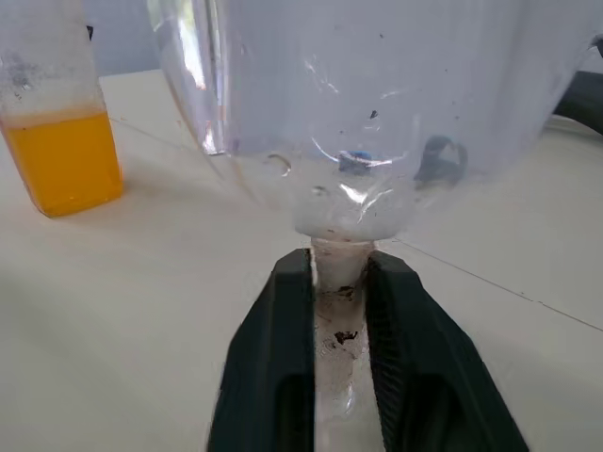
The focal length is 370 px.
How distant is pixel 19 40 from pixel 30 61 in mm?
11

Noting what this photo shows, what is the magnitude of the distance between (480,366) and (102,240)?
8.69 inches

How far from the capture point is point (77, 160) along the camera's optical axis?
0.233m

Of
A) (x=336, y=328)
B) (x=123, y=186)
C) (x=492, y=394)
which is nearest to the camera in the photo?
(x=492, y=394)

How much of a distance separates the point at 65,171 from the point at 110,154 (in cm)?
3.0

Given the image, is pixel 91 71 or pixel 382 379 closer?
pixel 382 379

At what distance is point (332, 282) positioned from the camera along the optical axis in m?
0.086

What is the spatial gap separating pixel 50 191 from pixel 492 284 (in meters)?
0.270

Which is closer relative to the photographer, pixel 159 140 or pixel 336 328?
pixel 336 328

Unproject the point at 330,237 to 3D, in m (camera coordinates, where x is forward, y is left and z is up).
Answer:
(0.086, -0.007, -0.003)

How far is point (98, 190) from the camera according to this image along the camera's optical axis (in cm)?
24.7

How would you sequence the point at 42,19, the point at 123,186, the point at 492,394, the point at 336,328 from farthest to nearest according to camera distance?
the point at 123,186, the point at 42,19, the point at 336,328, the point at 492,394

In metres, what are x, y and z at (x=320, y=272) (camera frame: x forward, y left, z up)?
(0.086, -0.005, -0.011)

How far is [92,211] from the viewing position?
0.250 metres

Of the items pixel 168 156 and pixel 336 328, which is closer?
pixel 336 328

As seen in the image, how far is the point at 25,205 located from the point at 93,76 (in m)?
0.106

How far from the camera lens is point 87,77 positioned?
22.3 cm

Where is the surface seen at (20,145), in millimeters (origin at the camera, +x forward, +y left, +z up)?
(214, 165, 48)

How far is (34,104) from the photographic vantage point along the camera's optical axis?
20.9 centimetres

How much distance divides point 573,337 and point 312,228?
0.504 feet

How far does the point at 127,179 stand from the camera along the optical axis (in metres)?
0.290

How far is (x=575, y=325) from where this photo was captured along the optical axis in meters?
0.173

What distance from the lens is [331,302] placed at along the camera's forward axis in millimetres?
89
